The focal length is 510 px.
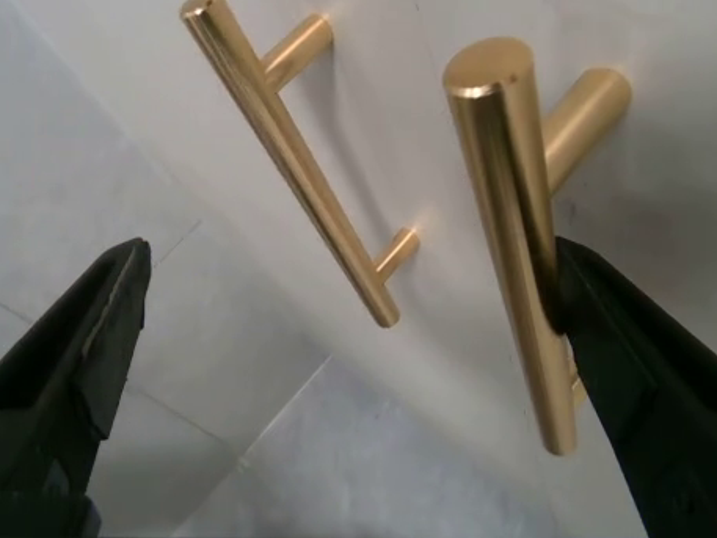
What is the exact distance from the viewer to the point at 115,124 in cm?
45.9

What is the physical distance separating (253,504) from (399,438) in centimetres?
25.5

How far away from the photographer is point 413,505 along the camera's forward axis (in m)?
0.70

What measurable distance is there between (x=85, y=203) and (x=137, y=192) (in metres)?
0.05

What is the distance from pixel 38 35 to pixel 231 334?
1.317ft

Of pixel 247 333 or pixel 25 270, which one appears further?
pixel 247 333

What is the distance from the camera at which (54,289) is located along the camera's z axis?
1.613ft

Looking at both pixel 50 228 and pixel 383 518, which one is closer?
pixel 50 228

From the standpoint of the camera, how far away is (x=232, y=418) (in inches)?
29.01

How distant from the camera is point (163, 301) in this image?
1.894 feet

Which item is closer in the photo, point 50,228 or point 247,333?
point 50,228

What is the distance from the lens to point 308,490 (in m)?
0.77

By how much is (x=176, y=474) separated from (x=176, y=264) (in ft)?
1.14

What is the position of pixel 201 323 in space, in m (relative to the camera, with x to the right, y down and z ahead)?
(-0.199, 0.070, 0.626)

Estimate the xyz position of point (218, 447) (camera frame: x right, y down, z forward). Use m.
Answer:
(-0.211, 0.269, 0.746)

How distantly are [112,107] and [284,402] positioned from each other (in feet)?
1.69

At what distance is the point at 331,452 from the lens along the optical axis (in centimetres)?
78.5

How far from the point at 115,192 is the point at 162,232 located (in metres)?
0.07

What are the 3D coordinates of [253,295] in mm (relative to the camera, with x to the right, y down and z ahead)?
(-139, 35, 655)

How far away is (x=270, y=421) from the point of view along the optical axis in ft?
2.60

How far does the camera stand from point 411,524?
0.69 m
